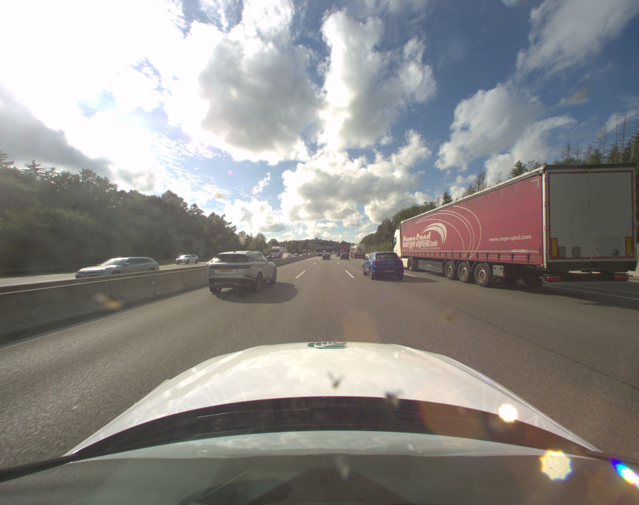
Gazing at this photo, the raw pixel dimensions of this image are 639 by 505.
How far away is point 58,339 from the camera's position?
174 inches

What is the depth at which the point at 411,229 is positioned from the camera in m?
18.0

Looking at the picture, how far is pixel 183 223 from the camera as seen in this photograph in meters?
66.6

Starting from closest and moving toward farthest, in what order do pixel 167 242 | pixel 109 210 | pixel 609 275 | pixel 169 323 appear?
pixel 169 323, pixel 609 275, pixel 109 210, pixel 167 242

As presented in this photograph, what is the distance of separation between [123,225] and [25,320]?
5976cm

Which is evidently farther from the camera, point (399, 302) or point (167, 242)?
point (167, 242)

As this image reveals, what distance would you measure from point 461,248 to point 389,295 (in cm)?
550

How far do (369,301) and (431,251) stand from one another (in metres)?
8.94

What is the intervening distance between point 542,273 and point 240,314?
10.9m

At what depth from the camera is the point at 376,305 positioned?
22.0ft

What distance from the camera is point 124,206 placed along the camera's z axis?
2043 inches

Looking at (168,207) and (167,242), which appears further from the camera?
(168,207)

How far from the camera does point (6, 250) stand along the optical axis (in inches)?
1015

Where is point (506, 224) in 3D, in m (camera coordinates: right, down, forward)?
(6.48, -0.94, 8.49)

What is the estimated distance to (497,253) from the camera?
891cm

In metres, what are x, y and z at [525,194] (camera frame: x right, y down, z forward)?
(6.45, -1.78, 7.66)

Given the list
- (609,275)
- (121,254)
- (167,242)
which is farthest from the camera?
(167,242)

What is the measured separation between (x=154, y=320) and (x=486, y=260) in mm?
11278

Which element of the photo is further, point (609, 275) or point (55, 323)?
point (609, 275)

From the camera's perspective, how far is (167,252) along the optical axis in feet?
207

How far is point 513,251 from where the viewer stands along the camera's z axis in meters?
8.27

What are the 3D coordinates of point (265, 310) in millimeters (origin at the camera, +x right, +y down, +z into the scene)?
(-1567, 1571, 6382)

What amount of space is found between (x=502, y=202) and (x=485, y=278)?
10.3ft
